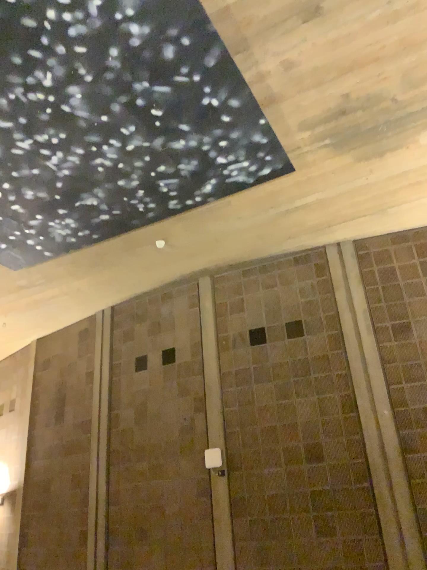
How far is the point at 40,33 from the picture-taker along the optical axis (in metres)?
3.26

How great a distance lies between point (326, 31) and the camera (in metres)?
3.47

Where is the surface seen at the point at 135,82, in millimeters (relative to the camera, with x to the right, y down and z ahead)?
(-594, -1518, 3680)

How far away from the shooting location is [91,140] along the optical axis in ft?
13.8

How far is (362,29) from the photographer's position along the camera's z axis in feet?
11.4

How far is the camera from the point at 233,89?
383cm

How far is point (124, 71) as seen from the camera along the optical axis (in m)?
3.58

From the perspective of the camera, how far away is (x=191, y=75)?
3.66m

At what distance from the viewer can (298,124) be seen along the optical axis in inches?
169

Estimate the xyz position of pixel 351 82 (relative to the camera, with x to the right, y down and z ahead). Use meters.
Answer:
(1.14, -1.61, 3.90)

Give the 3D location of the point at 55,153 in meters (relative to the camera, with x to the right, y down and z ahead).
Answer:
(-1.42, -1.14, 4.32)

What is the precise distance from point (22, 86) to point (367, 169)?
131 inches

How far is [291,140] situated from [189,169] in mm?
1033

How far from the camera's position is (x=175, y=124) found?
411 centimetres
